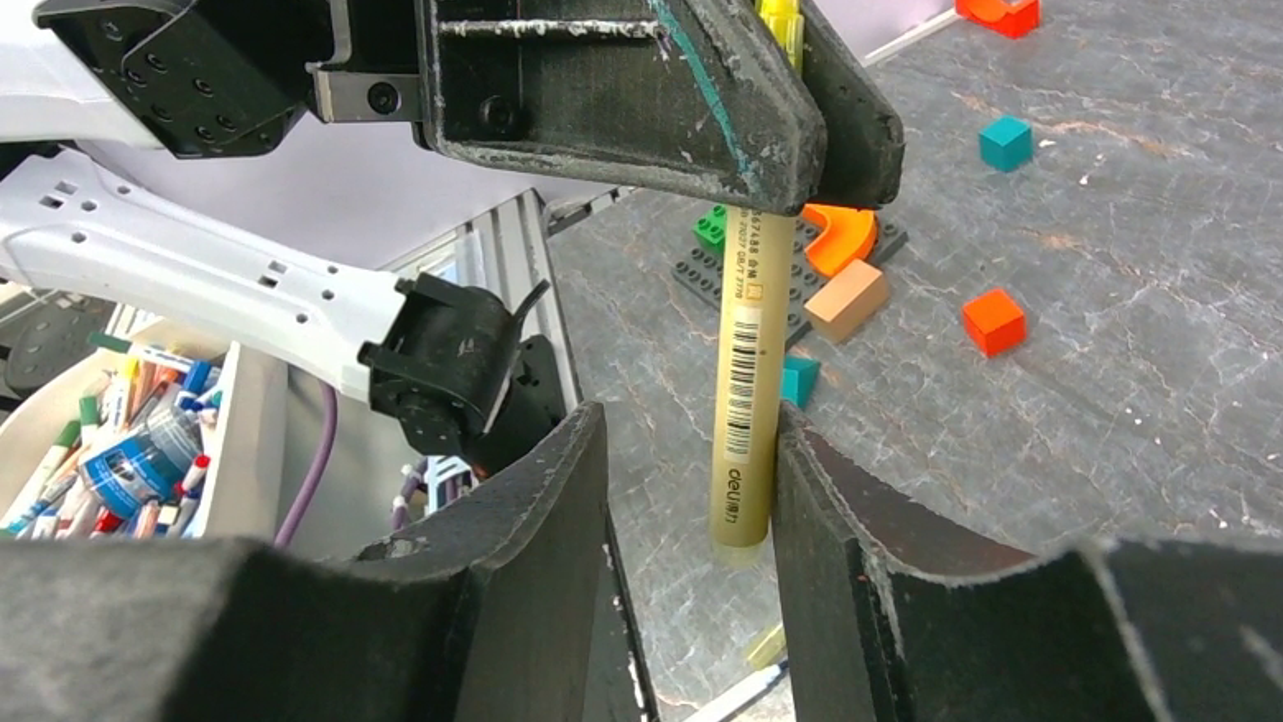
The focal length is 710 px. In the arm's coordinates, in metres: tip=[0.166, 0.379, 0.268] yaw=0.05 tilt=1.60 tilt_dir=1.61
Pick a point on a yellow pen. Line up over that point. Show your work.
Yellow pen: pixel (757, 232)
Going straight down, the gripper lands at: (879, 708)
Error right in the picture: about 0.028 m, after correcting for the viewing angle (in raw pixels, the point is left of the landing spot)
Error up in the picture: about -0.001 m
Picture right, in the arm's axes = (cos(yaw), sin(yaw)) = (cos(0.05), sin(0.05)) = (0.999, 0.050)
Picture up, in the arm's axes = (-sin(yaw), cos(yaw)) = (-0.050, 0.999)
Move = error right * picture right + error up * picture up = 0.028 * (0.999, 0.050) + (-0.001) * (-0.050, 0.999) = (0.028, 0.000) m
New position = tip + move = (0.166, 0.379) + (0.028, 0.000) = (0.194, 0.379) m
Distance to move = sqrt(0.028^2 + 0.000^2) = 0.028 m
Already lined up (within 0.02 m)? 0.028 >= 0.02, so no
